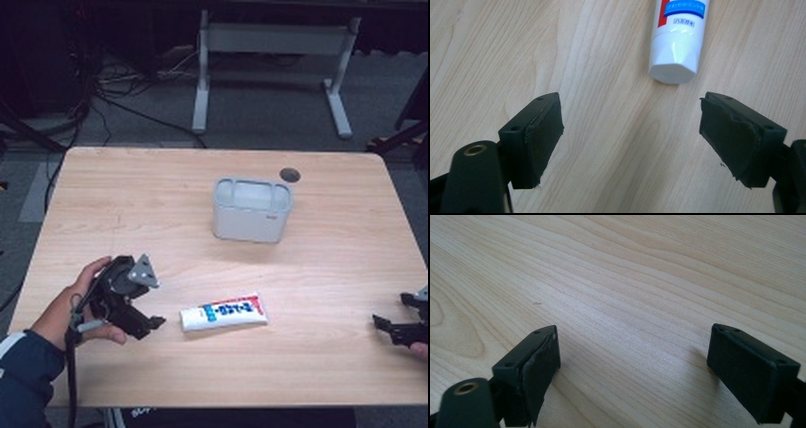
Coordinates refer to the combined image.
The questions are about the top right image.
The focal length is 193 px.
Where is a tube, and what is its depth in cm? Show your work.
Position in the image: (678, 40)
Opposite edges: (652, 36), (701, 43)
Span in pixels = √((701 - 652)² + (43 - 36)²) = 49 px
Physical span ≈ 3.7 cm
Depth = focal length · physical span / span in pixels = 193 · 3.7 / 49 = 14.6 cm
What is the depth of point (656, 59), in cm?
14.1
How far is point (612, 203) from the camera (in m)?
0.156
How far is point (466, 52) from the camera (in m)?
0.190
